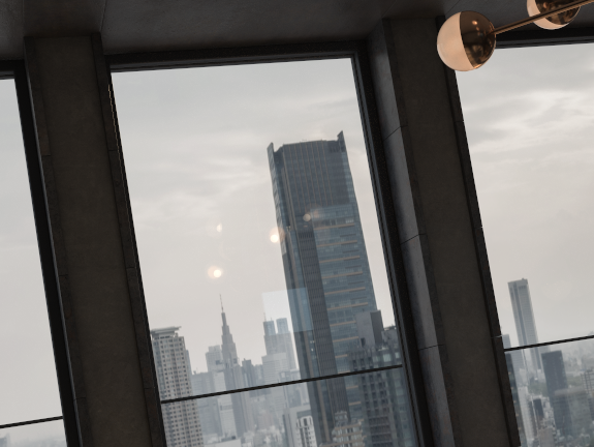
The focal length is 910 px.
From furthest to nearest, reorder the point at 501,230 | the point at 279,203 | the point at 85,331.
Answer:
the point at 501,230 → the point at 279,203 → the point at 85,331

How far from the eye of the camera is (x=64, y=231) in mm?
4461

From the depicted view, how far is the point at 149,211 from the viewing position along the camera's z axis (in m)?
4.88

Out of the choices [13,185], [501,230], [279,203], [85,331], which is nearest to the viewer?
[85,331]

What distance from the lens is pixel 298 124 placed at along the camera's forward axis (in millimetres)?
5242

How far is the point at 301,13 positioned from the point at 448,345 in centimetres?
190

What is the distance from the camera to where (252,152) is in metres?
5.12

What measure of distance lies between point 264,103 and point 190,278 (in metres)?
1.08

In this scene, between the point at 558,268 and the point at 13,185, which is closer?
the point at 13,185

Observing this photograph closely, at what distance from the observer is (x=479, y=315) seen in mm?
4995

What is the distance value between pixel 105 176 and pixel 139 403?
3.74 ft

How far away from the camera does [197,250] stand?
4.91 m

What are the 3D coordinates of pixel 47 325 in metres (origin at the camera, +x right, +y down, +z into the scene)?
(-1.28, 0.51, 4.59)

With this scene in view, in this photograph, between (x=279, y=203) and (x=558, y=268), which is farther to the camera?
(x=558, y=268)

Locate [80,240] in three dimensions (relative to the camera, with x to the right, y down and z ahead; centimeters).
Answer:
(-107, 8, 447)

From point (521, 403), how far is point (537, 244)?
0.94m

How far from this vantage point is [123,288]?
4478mm

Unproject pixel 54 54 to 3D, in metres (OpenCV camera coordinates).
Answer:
(-1.21, -0.84, 4.65)

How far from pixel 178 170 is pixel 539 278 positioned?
221 centimetres

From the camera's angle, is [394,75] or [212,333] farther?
[394,75]

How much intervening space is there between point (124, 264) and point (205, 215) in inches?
24.8

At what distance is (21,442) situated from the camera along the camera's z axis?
174 inches

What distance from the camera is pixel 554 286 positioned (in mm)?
5473
